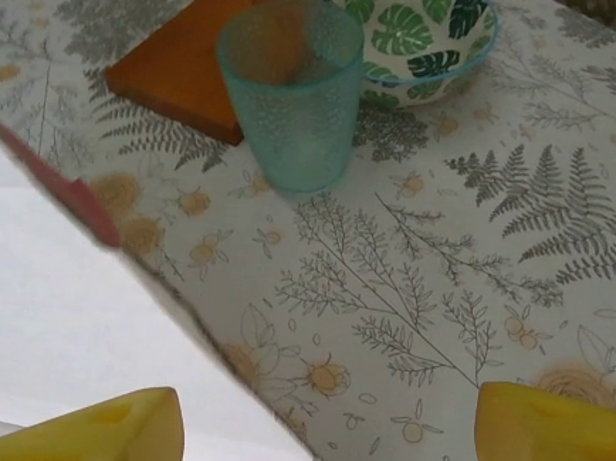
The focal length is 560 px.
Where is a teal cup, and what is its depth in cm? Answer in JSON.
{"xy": [291, 51], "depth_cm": 32.9}
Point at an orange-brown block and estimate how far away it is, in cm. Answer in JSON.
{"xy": [171, 74], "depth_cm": 39.8}
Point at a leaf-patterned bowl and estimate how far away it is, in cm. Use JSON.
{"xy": [429, 24], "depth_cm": 40.8}
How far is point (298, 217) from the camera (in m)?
0.34
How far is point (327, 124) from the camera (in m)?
0.29
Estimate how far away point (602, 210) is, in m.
0.33
